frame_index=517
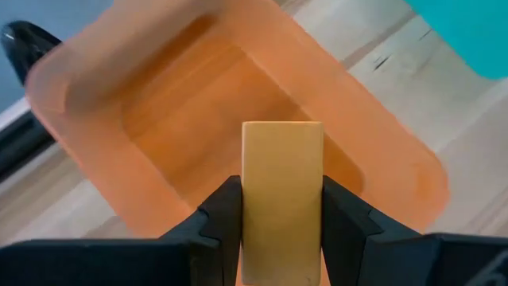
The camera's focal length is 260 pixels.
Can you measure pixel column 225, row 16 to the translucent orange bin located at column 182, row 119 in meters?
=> Approximately 0.079 metres.
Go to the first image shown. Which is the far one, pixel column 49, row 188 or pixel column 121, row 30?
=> Pixel column 49, row 188.
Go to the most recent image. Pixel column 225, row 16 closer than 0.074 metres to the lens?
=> No.
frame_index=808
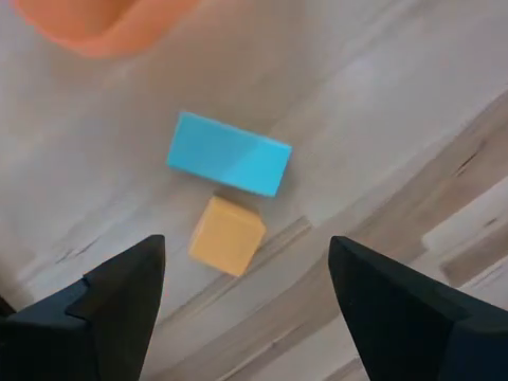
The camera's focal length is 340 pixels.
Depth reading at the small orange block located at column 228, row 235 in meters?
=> Approximately 0.174 metres.
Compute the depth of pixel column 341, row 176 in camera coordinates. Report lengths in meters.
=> Approximately 0.198 metres.
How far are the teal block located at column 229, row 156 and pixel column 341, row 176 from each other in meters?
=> Approximately 0.066 metres.
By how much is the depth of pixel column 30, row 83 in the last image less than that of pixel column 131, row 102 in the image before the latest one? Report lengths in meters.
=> 0.025 metres.
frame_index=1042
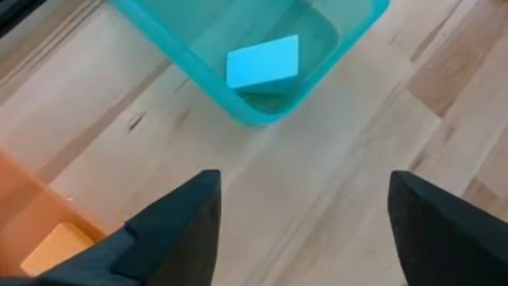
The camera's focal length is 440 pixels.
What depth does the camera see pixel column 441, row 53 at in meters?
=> Approximately 0.342 metres.
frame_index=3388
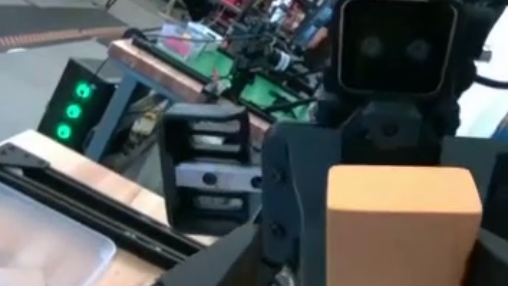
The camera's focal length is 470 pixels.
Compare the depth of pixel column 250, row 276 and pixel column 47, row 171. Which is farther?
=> Pixel column 47, row 171.
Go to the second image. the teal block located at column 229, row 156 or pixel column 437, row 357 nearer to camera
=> Pixel column 437, row 357.
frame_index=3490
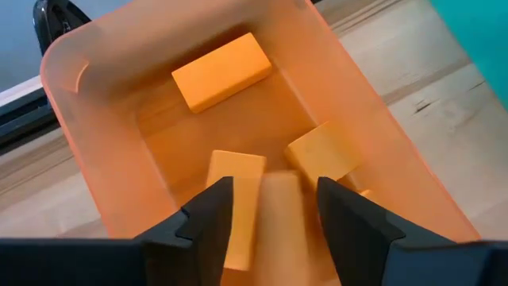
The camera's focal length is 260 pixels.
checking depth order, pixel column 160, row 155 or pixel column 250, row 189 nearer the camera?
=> Pixel column 250, row 189.
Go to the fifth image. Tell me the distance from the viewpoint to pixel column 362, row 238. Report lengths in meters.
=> Approximately 0.069 metres.
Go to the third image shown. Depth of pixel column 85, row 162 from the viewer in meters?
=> Approximately 0.293 metres.
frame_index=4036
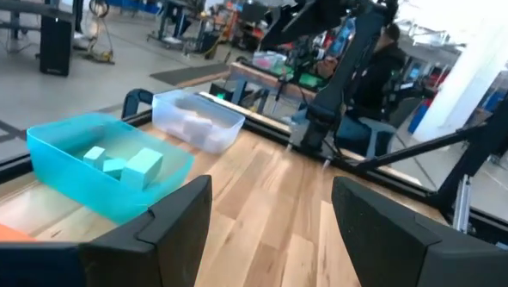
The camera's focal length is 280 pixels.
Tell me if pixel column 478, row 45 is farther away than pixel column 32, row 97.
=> Yes.
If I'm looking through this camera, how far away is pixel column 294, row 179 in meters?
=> Approximately 0.602 metres.
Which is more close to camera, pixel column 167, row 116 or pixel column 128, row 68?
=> Pixel column 167, row 116.
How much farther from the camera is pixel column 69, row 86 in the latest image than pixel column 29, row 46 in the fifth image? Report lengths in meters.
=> 2.462 metres.
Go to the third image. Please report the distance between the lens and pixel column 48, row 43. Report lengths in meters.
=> Approximately 0.304 metres.
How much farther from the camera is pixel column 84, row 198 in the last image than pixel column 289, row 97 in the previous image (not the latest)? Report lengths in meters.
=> 0.162 metres.
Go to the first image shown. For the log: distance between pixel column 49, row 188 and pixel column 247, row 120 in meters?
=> Approximately 0.155 metres.
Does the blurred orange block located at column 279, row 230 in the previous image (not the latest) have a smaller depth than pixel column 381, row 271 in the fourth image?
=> No.
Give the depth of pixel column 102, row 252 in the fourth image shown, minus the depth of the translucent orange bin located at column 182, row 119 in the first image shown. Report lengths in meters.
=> 0.322 metres.
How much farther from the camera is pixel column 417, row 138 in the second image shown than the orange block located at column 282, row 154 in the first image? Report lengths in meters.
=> 0.108 metres.
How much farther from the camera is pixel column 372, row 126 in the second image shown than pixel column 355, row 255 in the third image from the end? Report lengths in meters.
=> 0.094 metres.
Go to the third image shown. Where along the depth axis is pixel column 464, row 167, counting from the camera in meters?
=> Approximately 0.326 metres.
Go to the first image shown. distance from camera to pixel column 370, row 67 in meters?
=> Approximately 0.193 metres.
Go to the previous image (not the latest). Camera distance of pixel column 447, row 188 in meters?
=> Approximately 0.165 metres.
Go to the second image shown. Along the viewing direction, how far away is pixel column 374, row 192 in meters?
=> Approximately 0.202 metres.
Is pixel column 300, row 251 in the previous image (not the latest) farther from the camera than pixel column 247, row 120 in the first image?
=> No.
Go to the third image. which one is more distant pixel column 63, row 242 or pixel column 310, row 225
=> Pixel column 310, row 225.
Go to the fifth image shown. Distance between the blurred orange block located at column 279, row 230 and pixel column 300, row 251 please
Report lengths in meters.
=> Approximately 0.014 metres.
